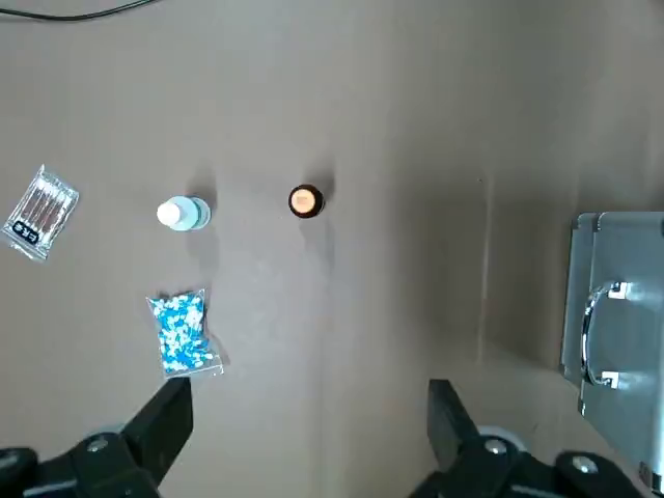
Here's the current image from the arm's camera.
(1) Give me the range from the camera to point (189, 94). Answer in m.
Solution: 0.581 m
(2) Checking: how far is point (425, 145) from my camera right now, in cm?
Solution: 58.3 cm
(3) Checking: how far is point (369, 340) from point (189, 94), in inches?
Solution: 17.7 in
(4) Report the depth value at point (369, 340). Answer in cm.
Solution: 61.3 cm
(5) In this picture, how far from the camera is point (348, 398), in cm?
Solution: 62.2 cm
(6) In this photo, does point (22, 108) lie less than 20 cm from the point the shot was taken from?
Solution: No
